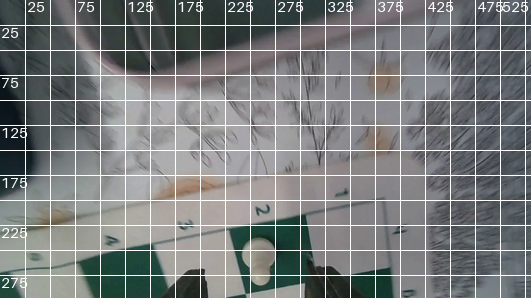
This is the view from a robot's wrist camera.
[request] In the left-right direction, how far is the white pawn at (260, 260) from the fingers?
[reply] Left by 1 mm.
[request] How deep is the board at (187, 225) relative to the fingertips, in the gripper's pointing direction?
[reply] About 50 mm.
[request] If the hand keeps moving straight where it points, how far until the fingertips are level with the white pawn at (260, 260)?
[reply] About 40 mm.
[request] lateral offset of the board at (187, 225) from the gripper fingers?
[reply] Left by 36 mm.
